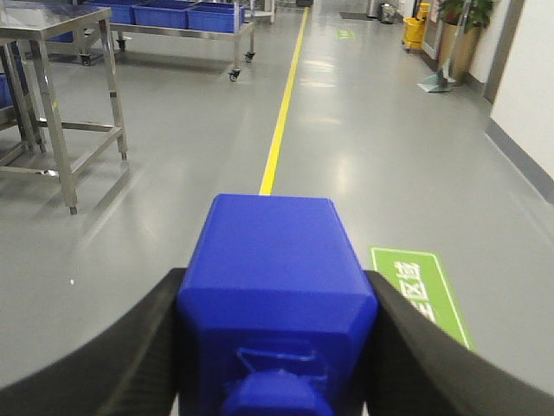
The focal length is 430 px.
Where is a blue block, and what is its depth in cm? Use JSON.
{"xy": [278, 298], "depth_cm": 10.7}
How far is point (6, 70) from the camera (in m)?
2.144
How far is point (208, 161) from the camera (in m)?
2.434
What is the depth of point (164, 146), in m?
2.571
